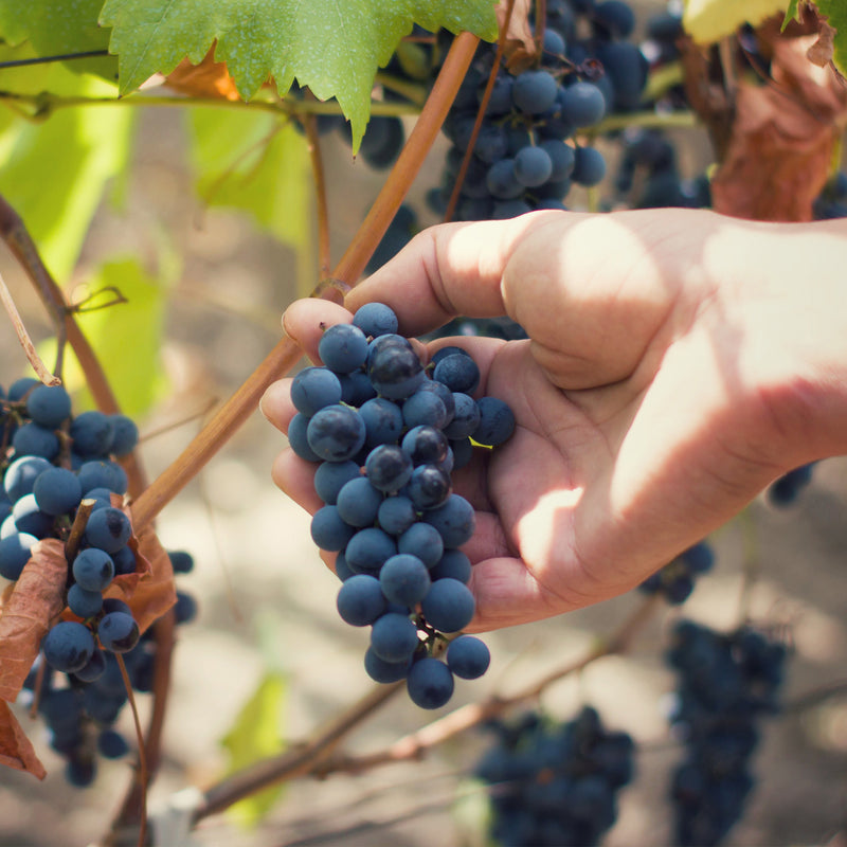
Q: In this picture, how far from the camera is the vine branch at column 327, row 291? Use a full sentence.
A: The camera depth at the vine branch at column 327, row 291 is 15 inches.
Q: Quick one: is the bunch of dark grapes at column 396, row 493 under 4.4 inches wide? True or false?
A: True.
Q: depth check: the bunch of dark grapes at column 396, row 493 vs the green leaf at column 123, row 337, which is farther
Use a full sentence.
A: Measured from the camera, the farther of the bunch of dark grapes at column 396, row 493 and the green leaf at column 123, row 337 is the green leaf.
